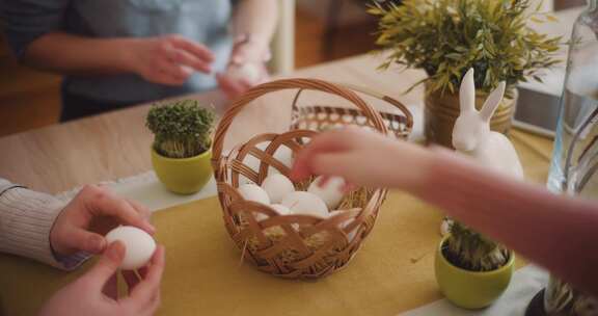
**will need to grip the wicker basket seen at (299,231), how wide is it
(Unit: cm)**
Width-wise, the wicker basket seen at (299,231) comes in at 22.8 cm.

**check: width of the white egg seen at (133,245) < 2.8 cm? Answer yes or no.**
no

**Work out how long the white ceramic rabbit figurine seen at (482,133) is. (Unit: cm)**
The length of the white ceramic rabbit figurine seen at (482,133) is about 19.0 cm.

